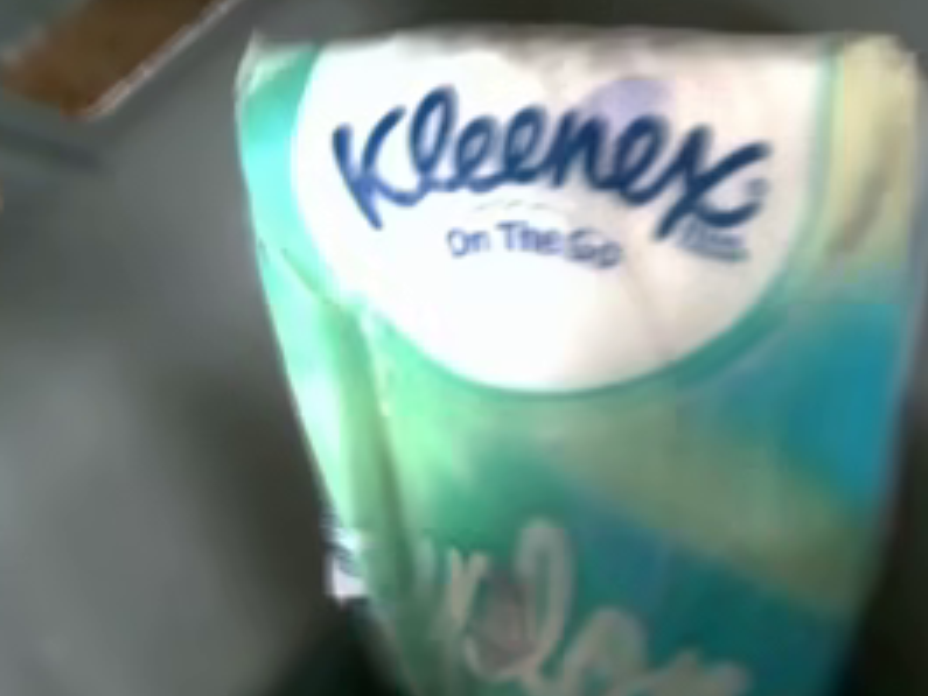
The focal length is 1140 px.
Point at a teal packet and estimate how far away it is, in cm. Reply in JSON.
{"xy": [600, 225], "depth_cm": 7.1}
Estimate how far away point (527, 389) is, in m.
0.072
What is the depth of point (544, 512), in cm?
7.1
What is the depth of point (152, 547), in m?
0.117
